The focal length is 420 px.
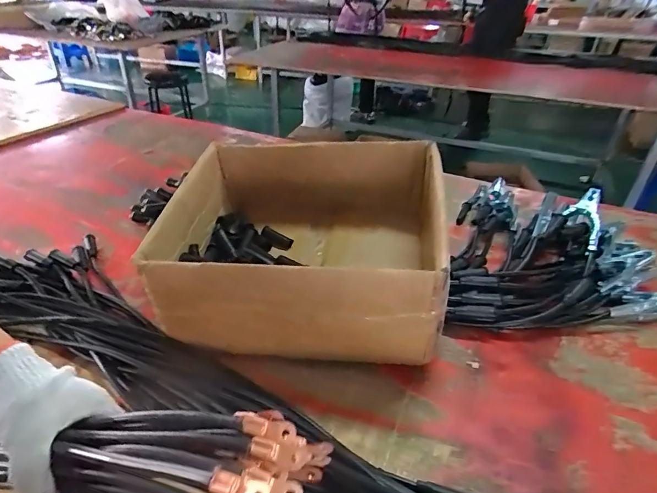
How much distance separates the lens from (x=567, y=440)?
0.530 m

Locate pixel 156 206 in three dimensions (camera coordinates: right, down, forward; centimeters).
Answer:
(-38.2, -8.9, 92.4)

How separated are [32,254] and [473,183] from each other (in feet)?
3.380

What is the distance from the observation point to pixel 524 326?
67.2cm

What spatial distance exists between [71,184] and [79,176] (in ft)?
0.187

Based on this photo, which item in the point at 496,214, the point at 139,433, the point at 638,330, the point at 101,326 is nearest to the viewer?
the point at 139,433

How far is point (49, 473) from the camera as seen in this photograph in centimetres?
31.2

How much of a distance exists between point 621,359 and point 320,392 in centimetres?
45.6

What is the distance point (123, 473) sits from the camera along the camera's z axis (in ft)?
0.951

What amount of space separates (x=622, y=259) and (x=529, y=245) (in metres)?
0.147

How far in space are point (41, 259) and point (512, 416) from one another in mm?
809

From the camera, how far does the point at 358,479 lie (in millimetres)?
423

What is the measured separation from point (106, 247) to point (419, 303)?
2.092 ft

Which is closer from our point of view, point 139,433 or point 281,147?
point 139,433

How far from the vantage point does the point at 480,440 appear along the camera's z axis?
528mm

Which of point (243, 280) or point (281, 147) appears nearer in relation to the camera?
point (243, 280)

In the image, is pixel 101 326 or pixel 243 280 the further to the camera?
pixel 101 326

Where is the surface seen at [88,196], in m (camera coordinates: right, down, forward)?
(-0.611, -0.126, 1.051)

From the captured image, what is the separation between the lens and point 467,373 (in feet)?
2.017

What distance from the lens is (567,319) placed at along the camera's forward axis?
66.9 centimetres

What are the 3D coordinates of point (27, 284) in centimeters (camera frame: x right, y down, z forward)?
(-49.7, 6.3, 67.9)

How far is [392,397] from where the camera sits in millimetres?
571

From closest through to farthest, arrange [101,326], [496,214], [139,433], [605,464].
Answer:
1. [139,433]
2. [605,464]
3. [101,326]
4. [496,214]
